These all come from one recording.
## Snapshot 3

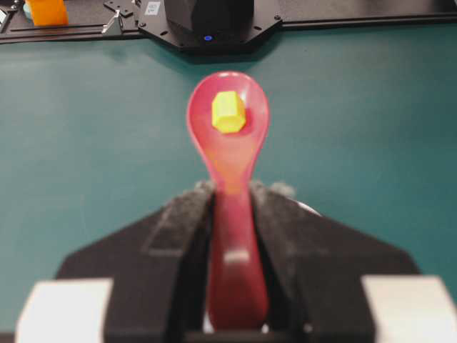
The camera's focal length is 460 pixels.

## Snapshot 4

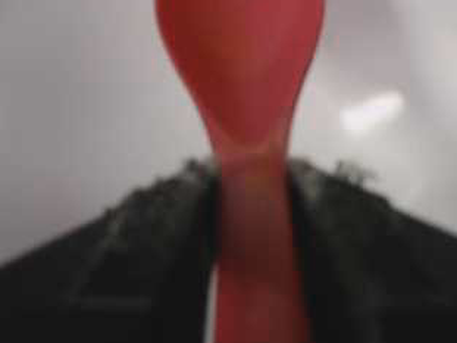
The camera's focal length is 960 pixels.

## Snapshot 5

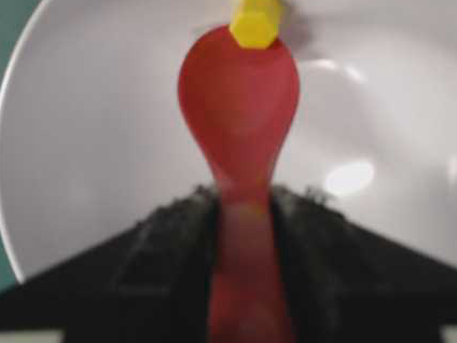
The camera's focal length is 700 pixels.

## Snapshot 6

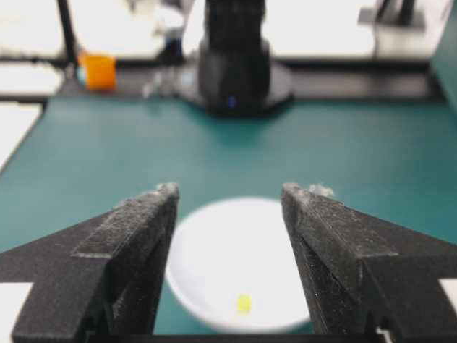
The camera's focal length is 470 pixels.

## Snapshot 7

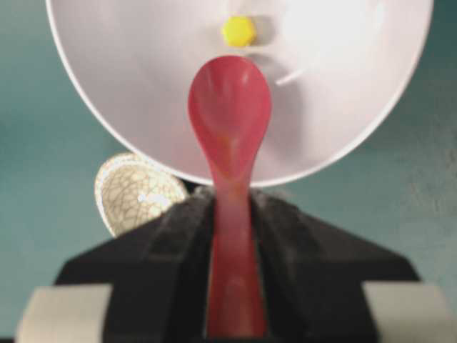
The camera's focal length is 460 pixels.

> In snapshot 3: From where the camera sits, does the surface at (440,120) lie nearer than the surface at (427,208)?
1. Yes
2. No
2
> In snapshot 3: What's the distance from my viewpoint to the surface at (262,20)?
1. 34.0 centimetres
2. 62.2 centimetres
2
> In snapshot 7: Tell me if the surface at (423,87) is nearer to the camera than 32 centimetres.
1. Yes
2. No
1
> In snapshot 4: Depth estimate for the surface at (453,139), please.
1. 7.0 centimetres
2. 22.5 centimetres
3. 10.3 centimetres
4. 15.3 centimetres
2
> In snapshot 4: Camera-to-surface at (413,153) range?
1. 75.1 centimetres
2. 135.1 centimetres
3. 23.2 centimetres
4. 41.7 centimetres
3
